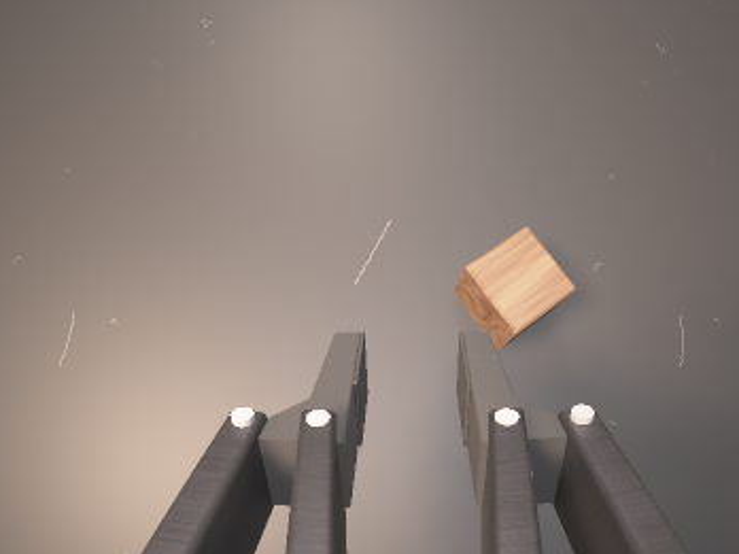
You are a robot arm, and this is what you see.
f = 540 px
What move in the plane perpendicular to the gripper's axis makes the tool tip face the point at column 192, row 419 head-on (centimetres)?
9.3cm to the left and 6.4cm down should do it.

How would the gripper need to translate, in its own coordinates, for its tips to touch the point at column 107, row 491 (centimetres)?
Move 13.2cm to the left, 8.8cm down and 2.4cm forward.

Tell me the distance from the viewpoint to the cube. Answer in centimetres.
Looks like 20.9cm.

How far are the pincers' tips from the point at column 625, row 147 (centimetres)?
Around 20.6cm to the point at column 625, row 147.

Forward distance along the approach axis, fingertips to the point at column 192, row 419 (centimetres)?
5.1cm or so.

